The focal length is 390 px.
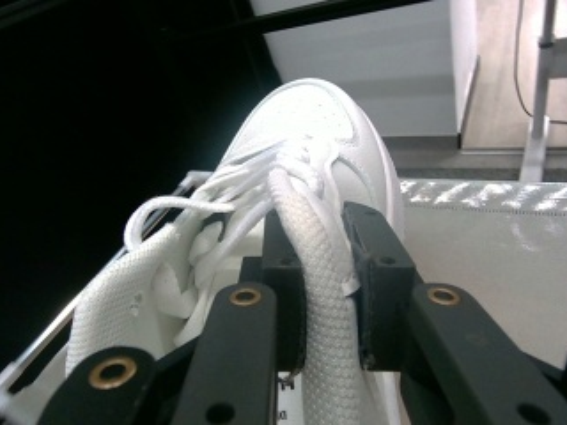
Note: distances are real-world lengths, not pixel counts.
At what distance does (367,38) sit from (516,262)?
1.420m

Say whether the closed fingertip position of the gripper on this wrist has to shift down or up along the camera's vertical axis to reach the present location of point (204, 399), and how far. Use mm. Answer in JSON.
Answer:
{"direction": "down", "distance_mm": 18}

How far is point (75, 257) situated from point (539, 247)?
1.152 meters

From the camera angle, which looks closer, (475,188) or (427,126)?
(475,188)

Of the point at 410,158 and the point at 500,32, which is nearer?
the point at 410,158

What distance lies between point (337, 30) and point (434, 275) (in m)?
1.449

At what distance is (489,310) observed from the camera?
21.3 cm

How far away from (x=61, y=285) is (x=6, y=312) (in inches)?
5.54

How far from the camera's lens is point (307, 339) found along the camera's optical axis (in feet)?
0.257

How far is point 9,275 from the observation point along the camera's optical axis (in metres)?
0.959

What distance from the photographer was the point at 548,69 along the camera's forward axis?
51.61 inches

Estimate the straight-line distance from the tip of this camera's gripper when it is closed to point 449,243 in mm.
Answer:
174

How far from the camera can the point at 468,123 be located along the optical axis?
1.746 metres

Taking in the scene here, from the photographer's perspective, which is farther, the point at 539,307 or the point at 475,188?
the point at 475,188

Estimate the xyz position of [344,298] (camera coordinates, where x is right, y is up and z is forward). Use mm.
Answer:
(12, -17, 78)

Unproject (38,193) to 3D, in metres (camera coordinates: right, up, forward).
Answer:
(-0.640, 0.049, 1.006)

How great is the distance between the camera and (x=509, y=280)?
221mm

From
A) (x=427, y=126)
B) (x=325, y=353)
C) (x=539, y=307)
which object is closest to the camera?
(x=325, y=353)

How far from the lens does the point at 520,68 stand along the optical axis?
6.346 feet

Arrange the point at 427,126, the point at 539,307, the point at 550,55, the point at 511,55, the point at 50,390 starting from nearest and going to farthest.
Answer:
1. the point at 539,307
2. the point at 50,390
3. the point at 550,55
4. the point at 427,126
5. the point at 511,55

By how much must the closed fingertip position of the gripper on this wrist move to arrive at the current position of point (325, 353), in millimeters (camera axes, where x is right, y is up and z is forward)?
(-2, -21, -37)

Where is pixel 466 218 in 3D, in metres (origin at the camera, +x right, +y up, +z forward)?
(0.126, -0.004, 0.262)

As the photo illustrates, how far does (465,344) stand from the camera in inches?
2.26

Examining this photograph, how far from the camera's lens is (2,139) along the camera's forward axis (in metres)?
0.938

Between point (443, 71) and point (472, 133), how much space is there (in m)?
0.378

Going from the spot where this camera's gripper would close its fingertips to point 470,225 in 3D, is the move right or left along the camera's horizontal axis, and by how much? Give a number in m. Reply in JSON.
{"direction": "right", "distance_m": 0.116}

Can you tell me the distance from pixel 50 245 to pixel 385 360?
3.806 feet
